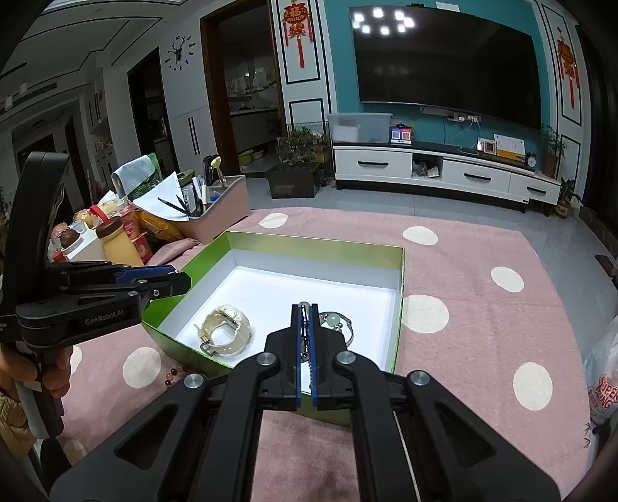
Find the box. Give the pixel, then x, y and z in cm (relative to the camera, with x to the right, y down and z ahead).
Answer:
(320,243), at (1.9, -1.0, 31.8)

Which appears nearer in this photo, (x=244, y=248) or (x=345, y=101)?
(x=244, y=248)

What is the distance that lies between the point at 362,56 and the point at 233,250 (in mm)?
1932

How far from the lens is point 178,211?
1.514 feet

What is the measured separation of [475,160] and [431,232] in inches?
57.07

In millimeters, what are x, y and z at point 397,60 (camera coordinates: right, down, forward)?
(717, -1489, 1306)

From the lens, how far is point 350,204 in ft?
5.369

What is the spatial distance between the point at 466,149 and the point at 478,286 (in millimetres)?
1767

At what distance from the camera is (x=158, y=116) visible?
116.49 inches

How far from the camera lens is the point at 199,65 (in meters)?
1.821

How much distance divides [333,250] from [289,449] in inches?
9.69

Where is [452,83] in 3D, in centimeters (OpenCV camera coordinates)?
(113.7, -130.4, 123.4)

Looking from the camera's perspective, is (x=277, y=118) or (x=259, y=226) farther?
(x=277, y=118)

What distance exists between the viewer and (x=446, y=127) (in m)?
1.513

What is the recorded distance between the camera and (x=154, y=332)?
0.698 ft

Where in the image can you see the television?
(443,62)

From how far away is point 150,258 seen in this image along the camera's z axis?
0.474 m

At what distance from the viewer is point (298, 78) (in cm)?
169.6

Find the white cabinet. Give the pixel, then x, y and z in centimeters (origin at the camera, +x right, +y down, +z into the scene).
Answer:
(443, 173), at (101.8, -56.7, 147.5)

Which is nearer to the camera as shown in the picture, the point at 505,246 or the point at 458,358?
the point at 458,358
